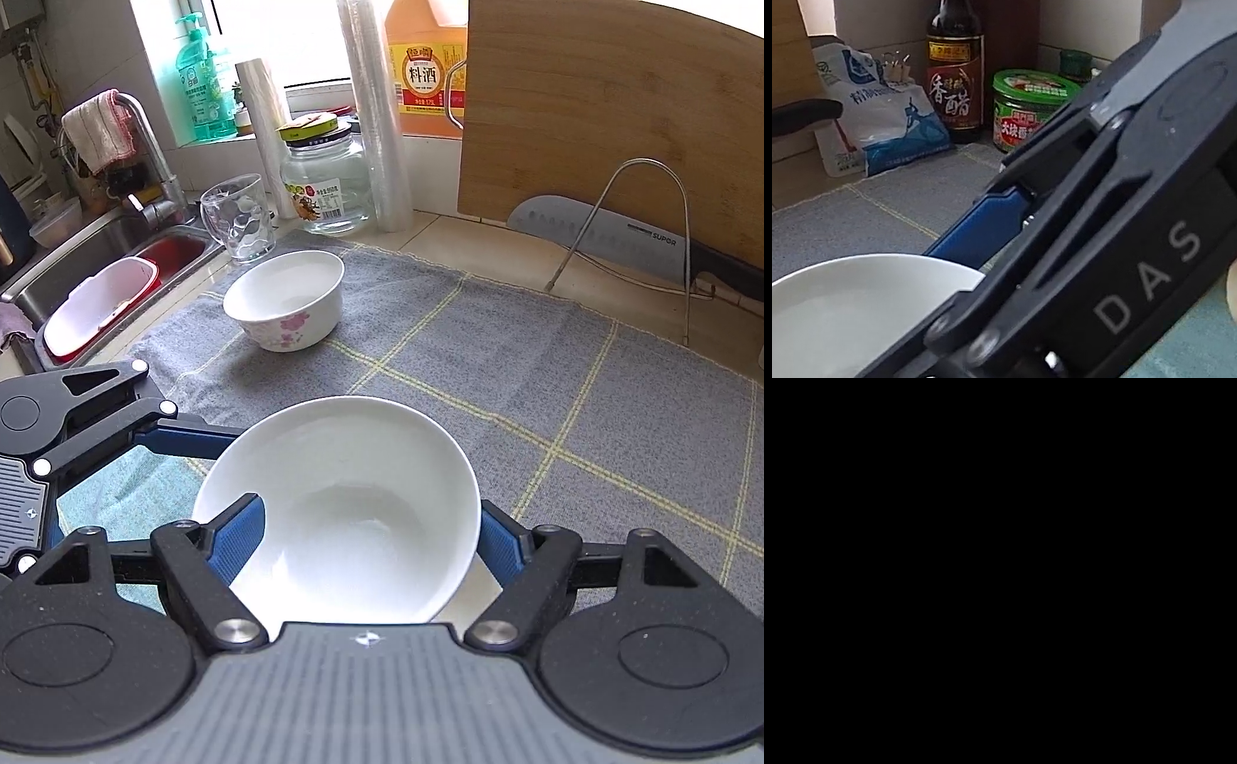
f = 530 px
The green-lidded jar at pixel column 1026, row 103 and the surface at column 1222, row 32: which one is nearer to the camera? The surface at column 1222, row 32.
Please identify which of the dark vinegar bottle at pixel column 956, row 64 and the surface at column 871, row 318 is nearest the camera. The surface at column 871, row 318.
The surface at column 824, row 134 vs the surface at column 1158, row 236: is the first one farther from the camera? Yes.
How far into the scene is the surface at column 1134, row 371, counting from the camera, in m? 0.307 m.
